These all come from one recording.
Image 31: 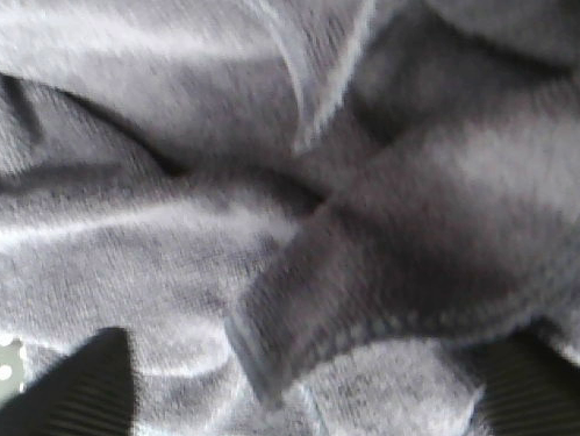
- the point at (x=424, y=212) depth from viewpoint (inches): 4.5
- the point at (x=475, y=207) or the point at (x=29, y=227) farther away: point at (x=29, y=227)
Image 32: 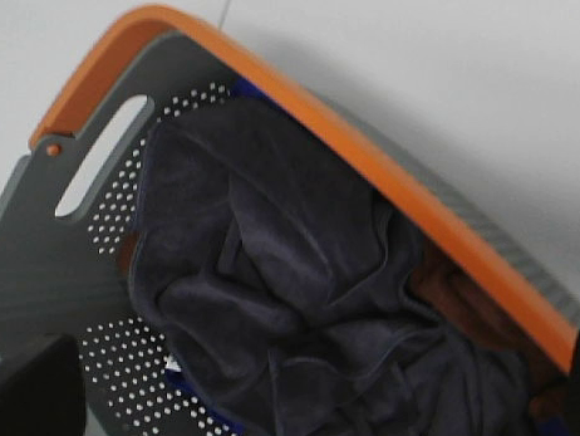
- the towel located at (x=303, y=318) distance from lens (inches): 18.1
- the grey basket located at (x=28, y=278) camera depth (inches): 17.7
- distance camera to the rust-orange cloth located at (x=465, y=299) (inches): 13.7
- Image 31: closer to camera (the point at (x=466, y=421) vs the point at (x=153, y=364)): point at (x=466, y=421)
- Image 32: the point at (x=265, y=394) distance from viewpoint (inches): 17.9
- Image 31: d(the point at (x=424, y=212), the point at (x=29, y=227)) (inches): 4.1
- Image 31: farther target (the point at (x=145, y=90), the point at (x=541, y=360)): point at (x=145, y=90)
